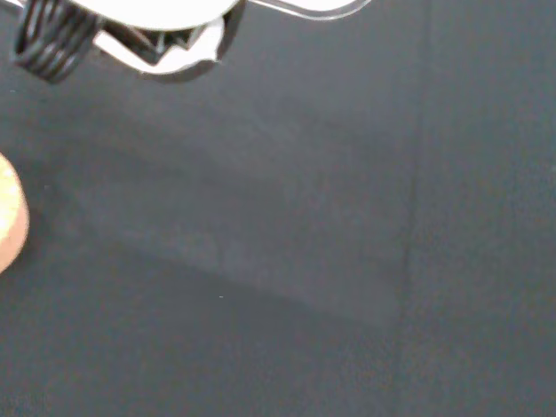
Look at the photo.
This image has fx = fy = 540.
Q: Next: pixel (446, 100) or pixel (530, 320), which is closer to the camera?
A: pixel (530, 320)
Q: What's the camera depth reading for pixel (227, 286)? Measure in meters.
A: 0.32
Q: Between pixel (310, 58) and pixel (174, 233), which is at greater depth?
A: pixel (310, 58)
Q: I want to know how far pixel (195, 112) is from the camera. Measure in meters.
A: 0.36
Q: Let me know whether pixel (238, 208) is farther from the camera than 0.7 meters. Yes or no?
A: no
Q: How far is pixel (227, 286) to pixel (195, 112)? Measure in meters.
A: 0.12
